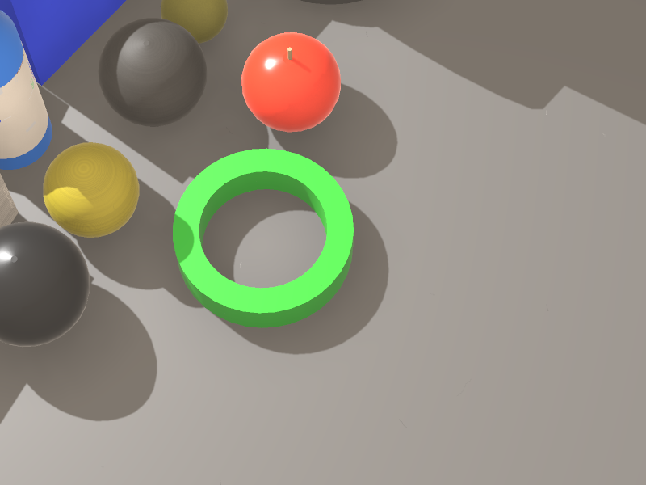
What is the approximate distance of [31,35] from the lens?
0.858 m

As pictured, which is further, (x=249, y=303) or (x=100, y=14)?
(x=100, y=14)

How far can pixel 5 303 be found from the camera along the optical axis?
775mm

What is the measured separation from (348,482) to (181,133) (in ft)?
0.808

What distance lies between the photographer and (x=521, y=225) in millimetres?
863

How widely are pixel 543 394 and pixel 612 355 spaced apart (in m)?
0.048

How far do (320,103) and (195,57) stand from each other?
8.0 cm

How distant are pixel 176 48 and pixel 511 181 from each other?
0.221m

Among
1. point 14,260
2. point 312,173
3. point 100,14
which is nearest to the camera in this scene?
point 14,260

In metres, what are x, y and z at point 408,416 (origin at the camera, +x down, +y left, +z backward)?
(0.100, -0.049, -0.813)

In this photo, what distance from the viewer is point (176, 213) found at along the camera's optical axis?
2.757 ft

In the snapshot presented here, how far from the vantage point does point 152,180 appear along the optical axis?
0.876m

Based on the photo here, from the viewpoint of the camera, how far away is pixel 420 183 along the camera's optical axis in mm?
875

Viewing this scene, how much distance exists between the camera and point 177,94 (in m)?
0.846

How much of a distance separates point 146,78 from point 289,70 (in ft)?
0.279

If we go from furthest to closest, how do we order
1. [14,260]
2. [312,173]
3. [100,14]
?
[100,14]
[312,173]
[14,260]

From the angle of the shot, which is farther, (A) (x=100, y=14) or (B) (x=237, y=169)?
(A) (x=100, y=14)

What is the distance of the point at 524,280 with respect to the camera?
84.8 centimetres

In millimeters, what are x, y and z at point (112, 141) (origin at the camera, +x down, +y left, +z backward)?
(-63, 132, -888)

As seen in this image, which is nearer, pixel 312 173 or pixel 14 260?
pixel 14 260

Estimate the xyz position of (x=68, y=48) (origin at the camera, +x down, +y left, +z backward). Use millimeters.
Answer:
(-124, 163, -905)

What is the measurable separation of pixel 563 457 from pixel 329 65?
0.270 metres

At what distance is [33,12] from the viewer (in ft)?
2.773
